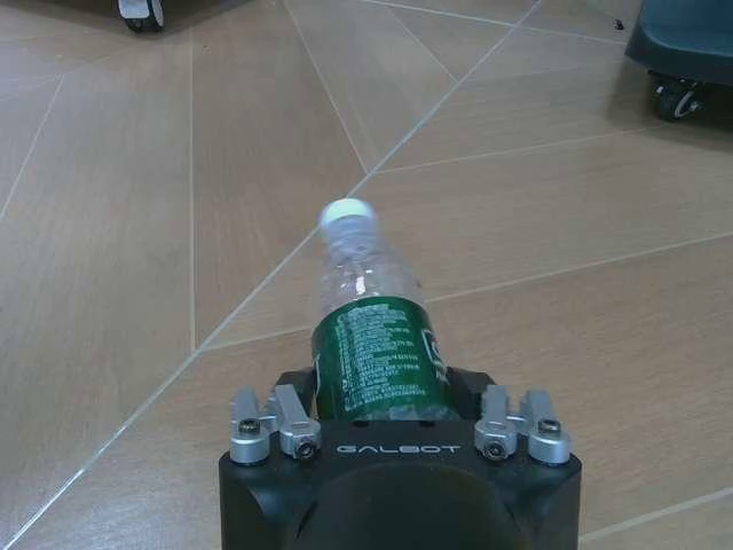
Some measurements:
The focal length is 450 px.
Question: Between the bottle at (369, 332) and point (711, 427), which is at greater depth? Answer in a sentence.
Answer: Out of the bottle at (369, 332) and point (711, 427), the one further from the camera is point (711, 427).

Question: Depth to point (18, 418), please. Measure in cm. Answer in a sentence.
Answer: The distance between the lens and point (18, 418) is 22.9 centimetres.

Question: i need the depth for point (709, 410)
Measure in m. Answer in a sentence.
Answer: The z-distance from the camera to point (709, 410) is 0.227 metres.

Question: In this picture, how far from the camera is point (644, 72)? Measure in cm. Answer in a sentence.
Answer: Looking through the camera, point (644, 72) is about 49.2 centimetres away.

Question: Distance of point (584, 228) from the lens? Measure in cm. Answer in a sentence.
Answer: Point (584, 228) is at a depth of 32.1 centimetres.

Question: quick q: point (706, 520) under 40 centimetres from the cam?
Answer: yes

